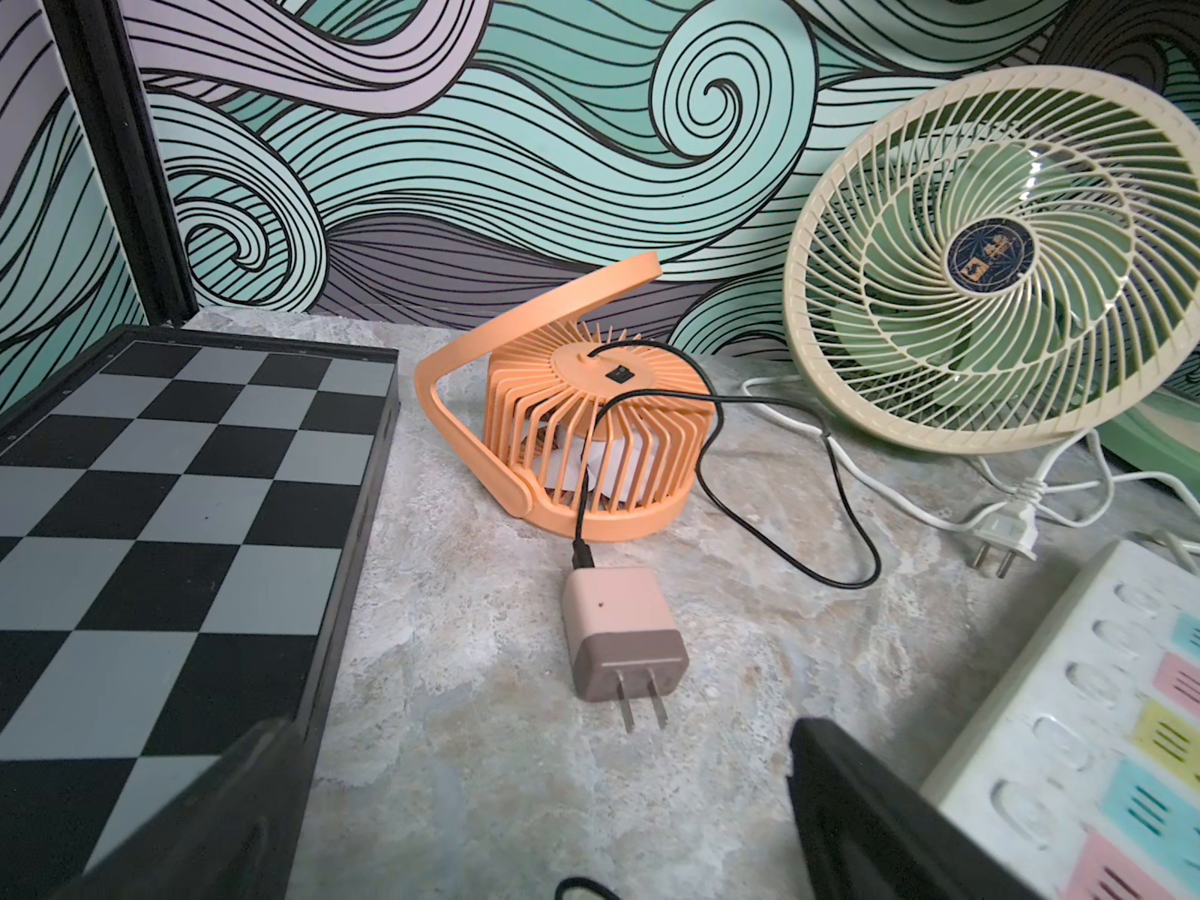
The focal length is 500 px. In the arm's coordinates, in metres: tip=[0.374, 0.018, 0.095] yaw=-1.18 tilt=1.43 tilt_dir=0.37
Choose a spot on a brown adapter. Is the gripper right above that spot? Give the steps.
Brown adapter: pixel (619, 647)
Going straight down, the gripper lands at: (521, 857)
Gap right in the picture: about 0.035 m
Gap up in the picture: about 0.068 m
Picture right, in the arm's axes = (cos(yaw), sin(yaw)) = (cos(-1.18), sin(-1.18)) = (0.381, -0.925)
Picture up, in the arm's axes = (-sin(yaw), cos(yaw)) = (0.925, 0.381)
Move = gap right * picture right + gap up * picture up = 0.035 * (0.381, -0.925) + 0.068 * (0.925, 0.381) = (0.076, -0.006) m
Goal = tip + move = (0.374, 0.018) + (0.076, -0.006) = (0.450, 0.012) m
Distance to move = sqrt(0.076^2 + (-0.006)^2) = 0.076 m
Lined up (within 0.02 m)? 0.076 >= 0.02, so no
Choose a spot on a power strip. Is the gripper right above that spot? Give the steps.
Power strip: pixel (1118, 741)
Going straight down, the gripper lands at: (521, 857)
Gap right in the picture: about 0.213 m
Gap up in the picture: about 0.043 m
Picture right, in the arm's axes = (cos(yaw), sin(yaw)) = (cos(-1.18), sin(-1.18)) = (0.381, -0.925)
Picture up, in the arm's axes = (-sin(yaw), cos(yaw)) = (0.925, 0.381)
Move = gap right * picture right + gap up * picture up = 0.213 * (0.381, -0.925) + 0.043 * (0.925, 0.381) = (0.121, -0.181) m
Goal = tip + move = (0.374, 0.018) + (0.121, -0.181) = (0.495, -0.163) m
Distance to move = sqrt(0.121^2 + (-0.181)^2) = 0.218 m
Lined up (within 0.02 m)? 0.218 >= 0.02, so no
